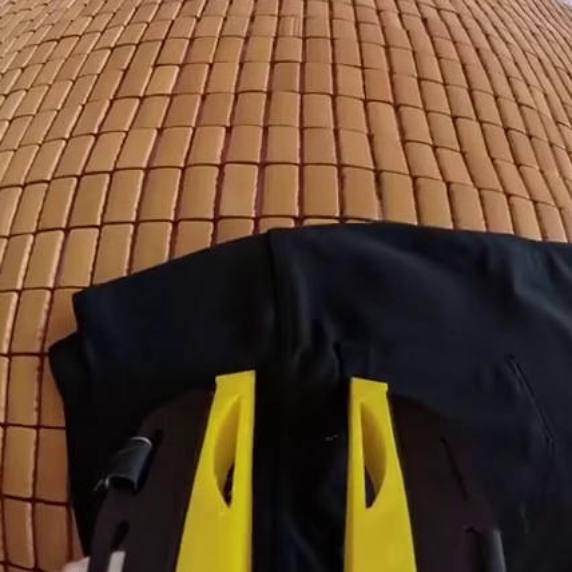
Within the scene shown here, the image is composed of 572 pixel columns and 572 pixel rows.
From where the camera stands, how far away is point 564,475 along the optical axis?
156mm

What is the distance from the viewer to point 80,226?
213mm

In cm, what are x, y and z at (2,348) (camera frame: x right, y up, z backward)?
(-16.4, -2.6, -18.0)

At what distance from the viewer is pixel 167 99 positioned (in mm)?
260

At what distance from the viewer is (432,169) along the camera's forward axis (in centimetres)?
24.1

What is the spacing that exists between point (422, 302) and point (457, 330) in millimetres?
24

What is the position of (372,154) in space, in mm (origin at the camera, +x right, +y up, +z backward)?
(56, 89, -244)

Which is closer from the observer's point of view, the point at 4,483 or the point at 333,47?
the point at 4,483

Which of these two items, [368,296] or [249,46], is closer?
[368,296]

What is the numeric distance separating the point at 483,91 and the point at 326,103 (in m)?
0.150

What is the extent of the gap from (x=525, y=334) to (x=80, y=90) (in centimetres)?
36.5

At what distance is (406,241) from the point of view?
8.18 inches

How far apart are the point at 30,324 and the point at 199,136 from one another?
15.5 centimetres

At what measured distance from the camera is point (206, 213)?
21.5cm

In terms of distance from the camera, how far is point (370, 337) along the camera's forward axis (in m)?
0.184

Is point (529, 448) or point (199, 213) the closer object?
point (529, 448)

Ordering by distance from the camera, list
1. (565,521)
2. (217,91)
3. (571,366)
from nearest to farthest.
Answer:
(565,521) → (571,366) → (217,91)

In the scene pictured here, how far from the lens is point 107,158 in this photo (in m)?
0.234

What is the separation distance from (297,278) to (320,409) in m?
0.066

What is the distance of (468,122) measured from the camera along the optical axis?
269 mm

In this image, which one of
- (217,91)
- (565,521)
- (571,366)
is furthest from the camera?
(217,91)

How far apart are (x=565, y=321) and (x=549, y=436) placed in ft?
0.241

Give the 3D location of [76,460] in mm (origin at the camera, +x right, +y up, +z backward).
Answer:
(-105, -80, -155)
